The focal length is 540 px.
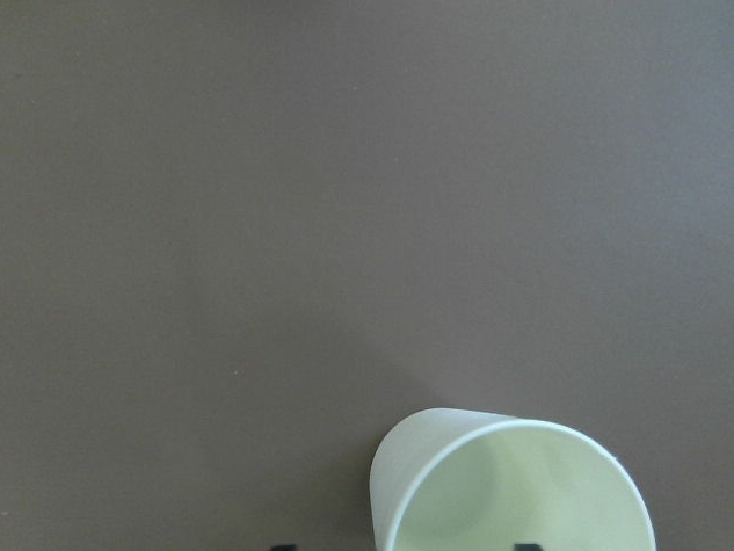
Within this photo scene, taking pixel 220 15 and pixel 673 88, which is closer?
pixel 220 15

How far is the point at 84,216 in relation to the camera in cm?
20.3

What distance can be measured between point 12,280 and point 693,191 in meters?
0.29

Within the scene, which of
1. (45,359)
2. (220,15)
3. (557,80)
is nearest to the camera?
(45,359)

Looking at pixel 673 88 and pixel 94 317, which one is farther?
pixel 673 88

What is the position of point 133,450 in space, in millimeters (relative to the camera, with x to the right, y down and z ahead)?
(-86, 65, 199)

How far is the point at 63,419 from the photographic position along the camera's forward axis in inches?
7.73

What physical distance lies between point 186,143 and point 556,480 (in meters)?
0.19

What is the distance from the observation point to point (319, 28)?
22.3 cm

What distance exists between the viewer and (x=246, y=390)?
207 millimetres

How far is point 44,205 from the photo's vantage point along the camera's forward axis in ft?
0.66

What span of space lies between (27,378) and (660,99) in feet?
0.94

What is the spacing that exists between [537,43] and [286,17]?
10.9 cm

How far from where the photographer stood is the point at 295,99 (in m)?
0.22

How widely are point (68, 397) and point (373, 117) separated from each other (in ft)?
0.52

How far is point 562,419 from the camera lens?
0.23 meters

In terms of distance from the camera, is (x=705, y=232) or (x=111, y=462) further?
(x=705, y=232)

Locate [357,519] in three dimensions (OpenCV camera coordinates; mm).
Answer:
(-4, 95, 210)

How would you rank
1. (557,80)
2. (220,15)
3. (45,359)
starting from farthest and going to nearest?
(557,80)
(220,15)
(45,359)

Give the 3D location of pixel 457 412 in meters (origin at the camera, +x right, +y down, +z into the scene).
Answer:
(0.034, 0.052, 0.203)

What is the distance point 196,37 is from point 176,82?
2.0 centimetres

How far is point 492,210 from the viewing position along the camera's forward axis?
0.23 meters

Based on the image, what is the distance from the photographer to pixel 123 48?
21.0 centimetres
